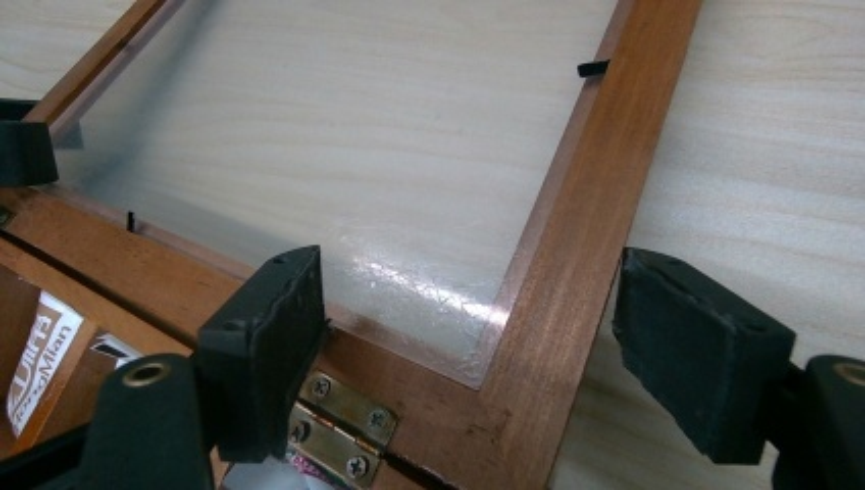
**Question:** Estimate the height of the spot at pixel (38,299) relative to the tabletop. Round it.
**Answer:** 4 cm

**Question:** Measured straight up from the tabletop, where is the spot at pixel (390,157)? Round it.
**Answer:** 0 cm

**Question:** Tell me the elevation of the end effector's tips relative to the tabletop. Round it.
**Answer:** 3 cm

